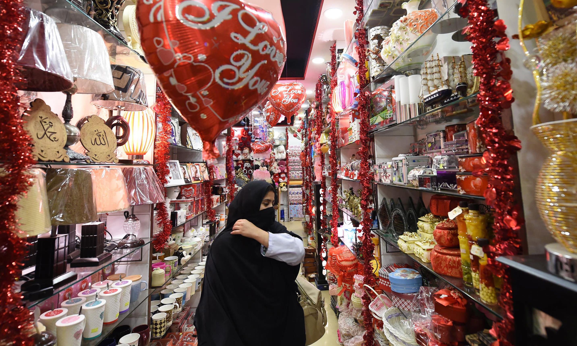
Is the table lamp at <83, 74> further back in the scene than the white sleeve?
no

The point at <266, 290> closer than 33 in to the lens?
no

ok so the point at <35, 28> and the point at <0, 290>, which one is further away from the camera in this shot
the point at <35, 28>

Looking at this photo, what's the depth of the point at <486, 77>?
33.5 in

Estimate the distance that separates the white sleeve at <284, 248> and the table lamp at <83, 74>.
40.0 in

